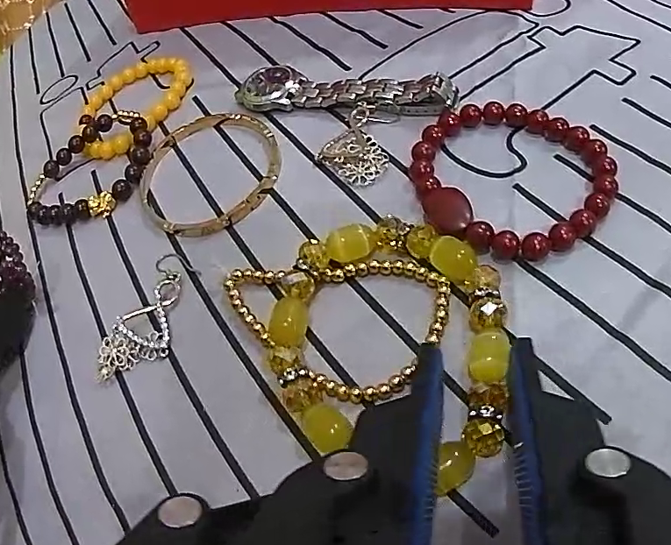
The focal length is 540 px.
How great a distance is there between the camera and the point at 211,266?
17.0cm

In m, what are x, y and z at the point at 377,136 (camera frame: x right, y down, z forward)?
(0.014, -0.047, 0.183)

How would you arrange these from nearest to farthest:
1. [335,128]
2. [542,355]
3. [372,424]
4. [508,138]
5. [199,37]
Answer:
[372,424] → [542,355] → [508,138] → [335,128] → [199,37]

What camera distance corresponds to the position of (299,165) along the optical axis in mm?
185

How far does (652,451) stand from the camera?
0.102 metres

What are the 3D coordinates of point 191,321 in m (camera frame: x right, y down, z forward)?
(-0.044, 0.015, 0.160)

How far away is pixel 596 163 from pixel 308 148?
0.321 ft

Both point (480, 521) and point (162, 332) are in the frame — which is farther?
point (162, 332)

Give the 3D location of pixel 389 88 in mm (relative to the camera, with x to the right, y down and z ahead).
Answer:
(17, -65, 184)

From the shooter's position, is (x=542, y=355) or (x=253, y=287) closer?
(x=542, y=355)

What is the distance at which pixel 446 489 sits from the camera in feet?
0.368

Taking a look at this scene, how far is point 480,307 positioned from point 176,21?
24.2 cm

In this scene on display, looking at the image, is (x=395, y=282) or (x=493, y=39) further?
(x=493, y=39)

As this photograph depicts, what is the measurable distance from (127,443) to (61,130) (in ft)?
0.582

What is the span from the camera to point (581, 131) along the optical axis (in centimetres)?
15.3

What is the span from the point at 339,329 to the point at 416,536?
0.261 ft

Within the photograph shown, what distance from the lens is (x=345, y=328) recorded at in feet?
0.473

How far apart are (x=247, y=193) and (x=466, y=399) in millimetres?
102

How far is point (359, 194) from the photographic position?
169 millimetres

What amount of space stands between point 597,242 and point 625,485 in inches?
3.43

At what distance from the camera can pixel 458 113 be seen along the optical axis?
17.5 centimetres

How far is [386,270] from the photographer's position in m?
0.151

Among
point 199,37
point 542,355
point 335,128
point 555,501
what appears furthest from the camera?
point 199,37
